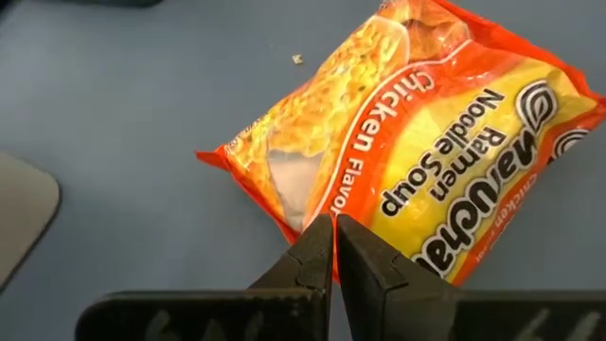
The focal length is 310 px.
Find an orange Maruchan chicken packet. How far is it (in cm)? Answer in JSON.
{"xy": [411, 142], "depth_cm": 11.6}
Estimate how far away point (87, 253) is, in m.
0.169
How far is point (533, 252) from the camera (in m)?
0.128
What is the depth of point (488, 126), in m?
0.116
